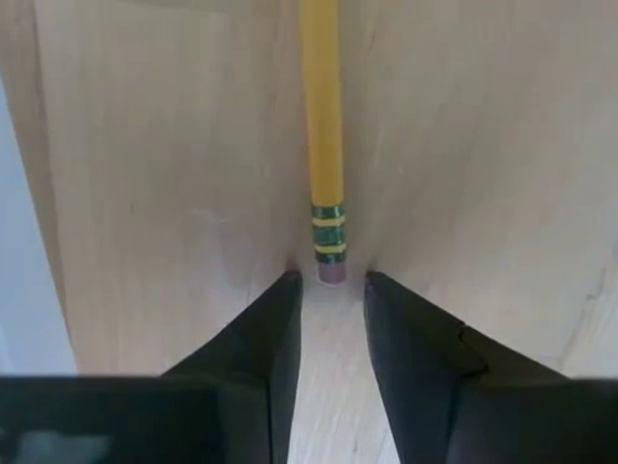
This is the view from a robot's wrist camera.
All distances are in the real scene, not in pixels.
The segment joining pixel (99, 253) and pixel (192, 334) has a length of 3.2 cm.
Pixel (317, 433) lies at a distance from pixel (97, 39) of about 11.4 cm.
Relative to the camera, pixel (178, 70) sits at a depth of 8.5 cm.
Of pixel (317, 433) and pixel (97, 39), the one nearer the lens is pixel (97, 39).
The scene depth at pixel (99, 253) is 9.9 cm.
Pixel (192, 334) appears at a camera distance of 11.1 cm.
